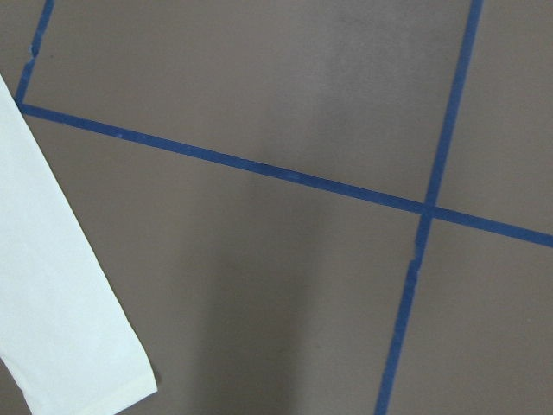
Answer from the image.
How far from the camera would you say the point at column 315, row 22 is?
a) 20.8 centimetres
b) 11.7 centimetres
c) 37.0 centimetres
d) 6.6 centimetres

c

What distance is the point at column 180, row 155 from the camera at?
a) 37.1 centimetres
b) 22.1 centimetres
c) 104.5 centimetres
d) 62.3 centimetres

a

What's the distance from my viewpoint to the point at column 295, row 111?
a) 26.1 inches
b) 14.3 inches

b

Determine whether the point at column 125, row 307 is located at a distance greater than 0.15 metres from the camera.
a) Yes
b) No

a

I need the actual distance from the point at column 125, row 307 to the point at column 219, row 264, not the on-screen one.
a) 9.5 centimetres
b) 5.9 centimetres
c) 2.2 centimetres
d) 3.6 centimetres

a

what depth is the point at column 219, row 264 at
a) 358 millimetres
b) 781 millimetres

a

